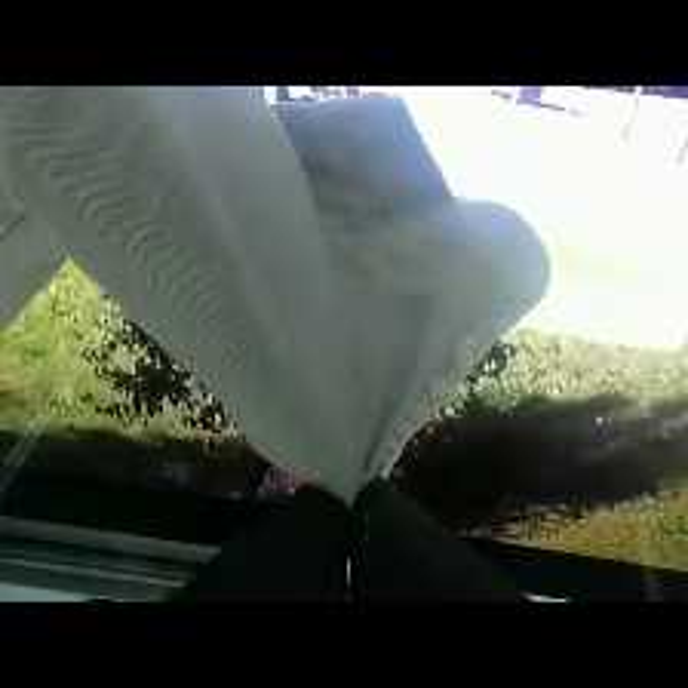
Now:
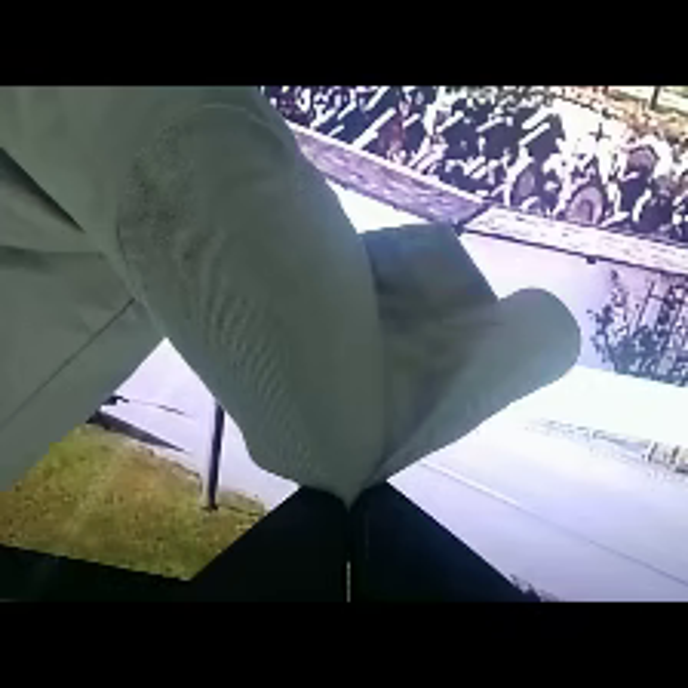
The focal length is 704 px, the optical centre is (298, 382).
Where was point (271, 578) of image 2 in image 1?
on the gripper
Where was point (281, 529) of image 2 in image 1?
on the gripper
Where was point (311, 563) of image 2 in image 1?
on the gripper
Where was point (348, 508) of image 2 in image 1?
on the gripper
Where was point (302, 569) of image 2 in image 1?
on the gripper
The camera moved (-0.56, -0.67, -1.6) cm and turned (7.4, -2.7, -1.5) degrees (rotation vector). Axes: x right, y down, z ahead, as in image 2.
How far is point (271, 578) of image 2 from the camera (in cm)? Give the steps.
Match in image 1: it moves with the camera, so can't triangulate
Depth by eye ≈ 10.6 cm
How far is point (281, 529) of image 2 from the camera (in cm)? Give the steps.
Match in image 1: it moves with the camera, so can't triangulate
Depth by eye ≈ 12.6 cm
